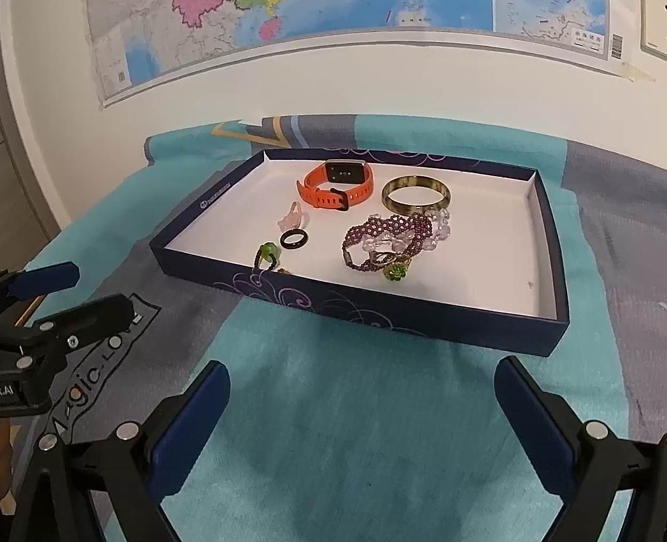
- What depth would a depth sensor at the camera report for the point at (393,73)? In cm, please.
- around 32.8 cm
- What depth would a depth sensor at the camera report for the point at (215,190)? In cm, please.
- around 30.3 cm
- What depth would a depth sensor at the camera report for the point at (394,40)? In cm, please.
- around 30.0 cm
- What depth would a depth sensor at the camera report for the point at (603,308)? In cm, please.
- around 16.4 cm
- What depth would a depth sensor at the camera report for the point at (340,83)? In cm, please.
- around 36.1 cm
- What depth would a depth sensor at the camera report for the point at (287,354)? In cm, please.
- around 18.4 cm
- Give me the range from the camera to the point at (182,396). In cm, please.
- around 8.6 cm
